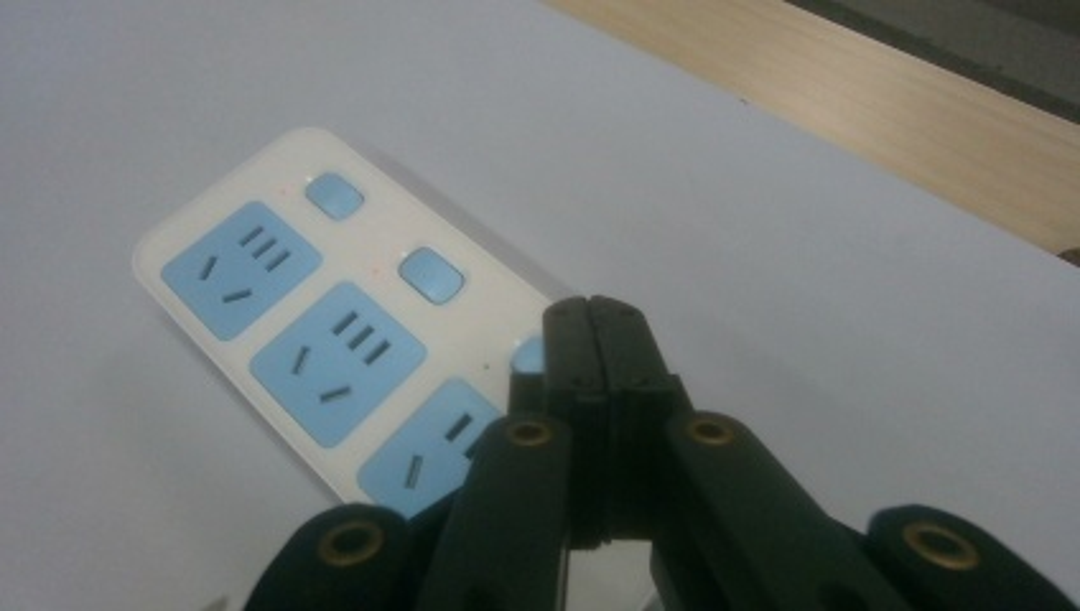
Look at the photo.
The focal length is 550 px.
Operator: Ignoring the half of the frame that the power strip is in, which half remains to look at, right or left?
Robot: Right.
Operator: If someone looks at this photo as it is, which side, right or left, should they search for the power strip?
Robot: Left.
